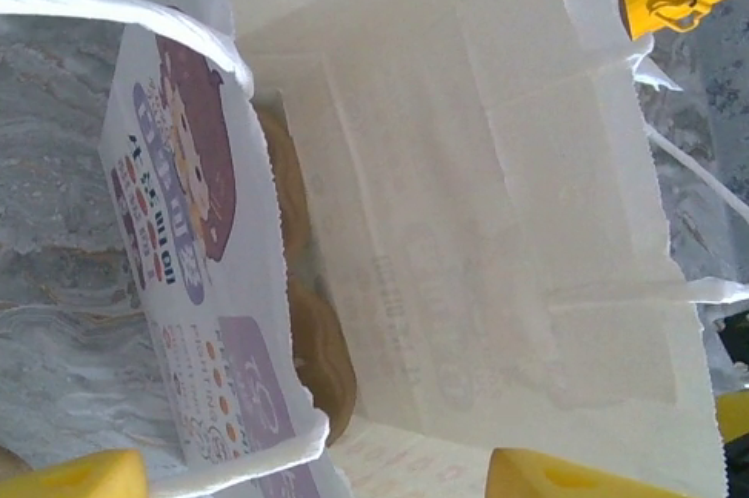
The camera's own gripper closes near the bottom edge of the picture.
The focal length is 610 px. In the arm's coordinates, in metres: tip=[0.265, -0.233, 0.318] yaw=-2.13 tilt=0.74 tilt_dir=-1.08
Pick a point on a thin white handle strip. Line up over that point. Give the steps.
Thin white handle strip: pixel (199, 483)
Where the gripper would land: (108, 396)
Gap right in the picture: about -0.006 m, after correcting for the viewing angle (in raw pixels, the point is right of the landing spot)
Gap up in the picture: about -0.008 m
Picture right, in the arm's axes = (cos(yaw), sin(yaw)) = (cos(-2.13), sin(-2.13)) = (-0.531, -0.848)
Picture up, in the arm's axes = (-sin(yaw), cos(yaw)) = (0.848, -0.531)
Move = gap right * picture right + gap up * picture up = -0.006 * (-0.531, -0.848) + (-0.008) * (0.848, -0.531) = (-0.004, 0.009) m
Target = tip + move = (0.265, -0.233) + (-0.004, 0.009) = (0.261, -0.224) m
Length of the move = sqrt((-0.004)^2 + 0.009^2) = 0.010 m
Lined up already (within 0.02 m)? 0.010 < 0.02, so yes
